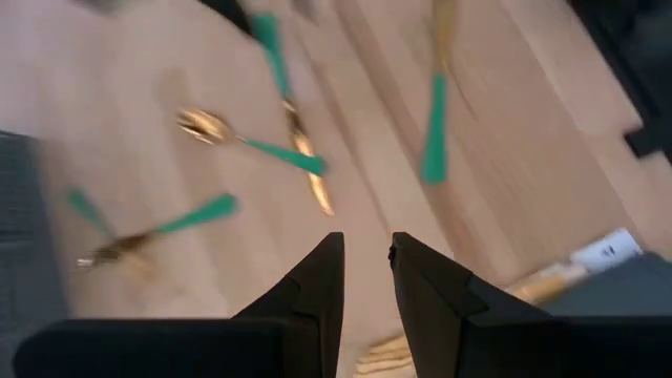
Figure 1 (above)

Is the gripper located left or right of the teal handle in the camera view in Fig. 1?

Right.

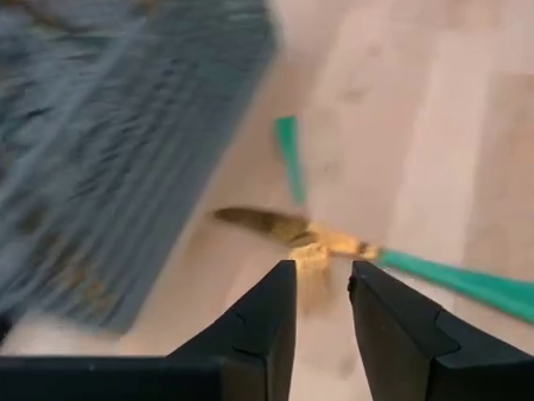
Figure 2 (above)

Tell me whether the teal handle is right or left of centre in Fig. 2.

Right.

